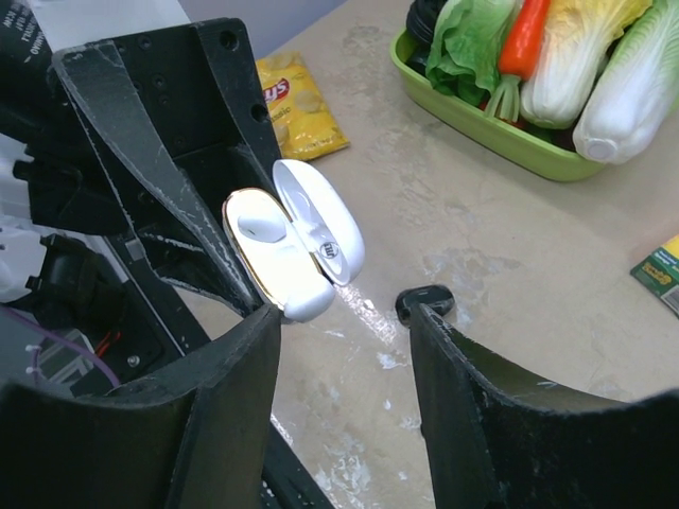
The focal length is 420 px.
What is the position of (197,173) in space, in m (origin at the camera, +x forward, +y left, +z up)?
(0.193, 0.069, 0.041)

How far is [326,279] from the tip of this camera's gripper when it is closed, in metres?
0.01

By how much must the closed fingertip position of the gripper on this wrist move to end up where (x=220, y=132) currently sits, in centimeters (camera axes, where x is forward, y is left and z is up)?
(4.2, 5.7, 7.7)

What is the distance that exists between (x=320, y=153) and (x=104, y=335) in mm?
376

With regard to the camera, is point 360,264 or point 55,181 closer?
point 360,264

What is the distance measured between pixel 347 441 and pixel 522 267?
0.931ft

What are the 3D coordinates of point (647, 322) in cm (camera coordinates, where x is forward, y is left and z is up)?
(44.7, -32.5, -6.7)

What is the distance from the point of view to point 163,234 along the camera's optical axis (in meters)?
0.18

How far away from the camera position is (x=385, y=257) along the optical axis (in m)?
0.53

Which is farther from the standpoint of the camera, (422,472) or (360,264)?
(422,472)

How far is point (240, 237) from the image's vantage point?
0.15m

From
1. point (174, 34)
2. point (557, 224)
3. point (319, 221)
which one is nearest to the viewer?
point (319, 221)

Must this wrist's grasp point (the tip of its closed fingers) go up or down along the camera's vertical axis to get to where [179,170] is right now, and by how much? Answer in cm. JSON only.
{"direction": "up", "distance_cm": 5.3}

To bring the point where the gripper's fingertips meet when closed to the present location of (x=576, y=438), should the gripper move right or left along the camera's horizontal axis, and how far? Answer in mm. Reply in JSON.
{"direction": "right", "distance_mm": 28}

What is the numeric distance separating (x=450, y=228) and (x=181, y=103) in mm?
410

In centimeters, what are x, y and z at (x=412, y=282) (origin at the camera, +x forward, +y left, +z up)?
(51.0, -7.8, -2.6)

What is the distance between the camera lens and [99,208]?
0.906 ft

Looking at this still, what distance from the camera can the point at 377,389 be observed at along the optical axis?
1.511 feet

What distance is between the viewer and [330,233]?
0.14 m

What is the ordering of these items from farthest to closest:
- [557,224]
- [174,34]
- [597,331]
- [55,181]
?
[557,224] → [597,331] → [55,181] → [174,34]

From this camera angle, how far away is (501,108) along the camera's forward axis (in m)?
0.49

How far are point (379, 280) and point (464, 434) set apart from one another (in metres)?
0.44

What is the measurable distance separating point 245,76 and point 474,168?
0.45 metres

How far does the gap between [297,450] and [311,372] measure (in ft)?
0.27

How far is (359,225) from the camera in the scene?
0.56 m

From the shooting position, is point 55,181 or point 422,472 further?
point 422,472

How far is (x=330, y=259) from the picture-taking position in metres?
0.15
